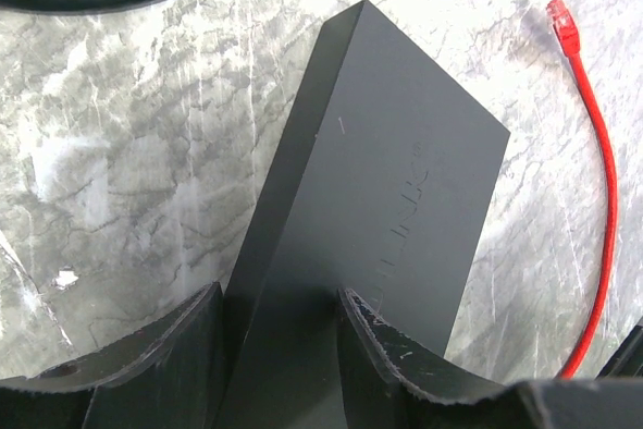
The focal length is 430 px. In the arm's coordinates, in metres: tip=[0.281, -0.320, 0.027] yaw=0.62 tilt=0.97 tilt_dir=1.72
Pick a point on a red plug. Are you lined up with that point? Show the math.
Red plug: at (561, 20)
Where the gripper would land if lowered straight down: (276, 296)
Error right in the image ≈ 0.187 m
Error up in the image ≈ 0.144 m
Image right, in the arm's axes = (cos(yaw), sin(yaw)) = (cos(0.62), sin(0.62)) = (0.814, 0.581)
Image up, in the arm's axes = (-sin(yaw), cos(yaw)) = (-0.581, 0.814)
Move = error right * image right + error up * image up = 0.187 * (0.814, 0.581) + 0.144 * (-0.581, 0.814) = (0.069, 0.226) m
Target = tip + move = (0.281, -0.320) + (0.069, 0.226) = (0.350, -0.094) m
Distance to move = sqrt(0.069^2 + 0.226^2) = 0.236 m
Lined up (within 0.02 m)? 0.236 >= 0.02, so no
